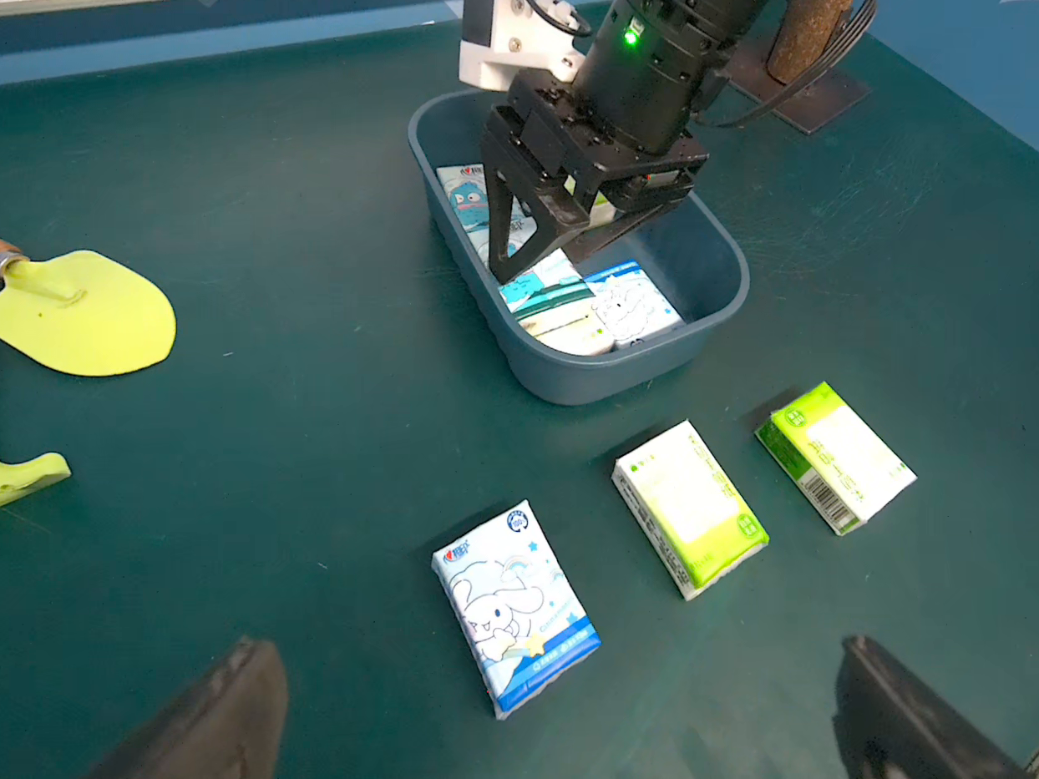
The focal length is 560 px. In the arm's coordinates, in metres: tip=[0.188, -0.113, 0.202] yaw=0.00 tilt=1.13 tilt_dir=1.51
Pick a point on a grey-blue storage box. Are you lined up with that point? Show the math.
Grey-blue storage box: at (696, 264)
Where the gripper would land if lowered straight down: (503, 732)
Gap right in the picture ≈ 0.116 m
Gap up in the picture ≈ 0.249 m
Picture right, in the arm's axes = (cos(yaw), sin(yaw)) = (cos(0.00), sin(0.00)) = (1.000, 0.000)
Picture up, in the arm's axes = (-sin(yaw), cos(yaw)) = (0.000, 1.000)
Move = gap right * picture right + gap up * picture up = 0.116 * (1.000, 0.000) + 0.249 * (0.000, 1.000) = (0.116, 0.249) m
Goal = tip + move = (0.188, -0.113) + (0.116, 0.249) = (0.304, 0.136) m
Length of the move = sqrt(0.116^2 + 0.249^2) = 0.275 m
Lined up (within 0.02 m)? 0.275 >= 0.02, so no
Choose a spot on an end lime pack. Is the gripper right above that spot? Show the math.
End lime pack: at (818, 438)
Where the gripper would land if lowered straight down: (503, 732)
Gap right in the picture ≈ 0.171 m
Gap up in the picture ≈ 0.130 m
Picture right, in the arm's axes = (cos(yaw), sin(yaw)) = (cos(0.00), sin(0.00)) = (1.000, 0.000)
Picture up, in the arm's axes = (-sin(yaw), cos(yaw)) = (0.000, 1.000)
Move = gap right * picture right + gap up * picture up = 0.171 * (1.000, 0.000) + 0.130 * (0.000, 1.000) = (0.171, 0.130) m
Goal = tip + move = (0.188, -0.113) + (0.171, 0.130) = (0.359, 0.017) m
Length of the move = sqrt(0.171^2 + 0.130^2) = 0.215 m
Lined up (within 0.02 m)? 0.215 >= 0.02, so no
